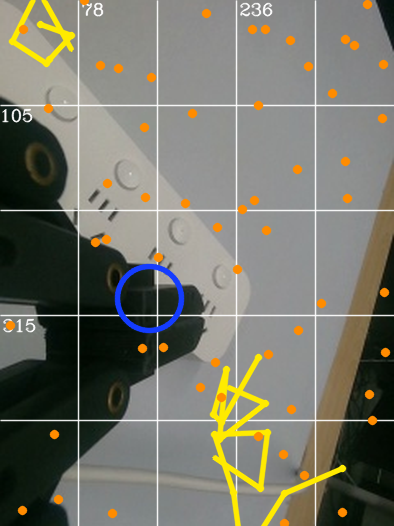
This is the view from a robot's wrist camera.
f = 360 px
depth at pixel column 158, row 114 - 24.0 centimeters
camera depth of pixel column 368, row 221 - 46.3 centimeters
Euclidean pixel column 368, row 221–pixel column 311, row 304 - 17.6 centimeters
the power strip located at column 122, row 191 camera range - 18.3 centimeters
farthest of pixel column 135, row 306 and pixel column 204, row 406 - pixel column 204, row 406
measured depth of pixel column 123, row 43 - 22.4 centimeters
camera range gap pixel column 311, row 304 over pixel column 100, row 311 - 28.4 centimeters
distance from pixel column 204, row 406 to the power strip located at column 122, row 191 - 16.6 centimeters
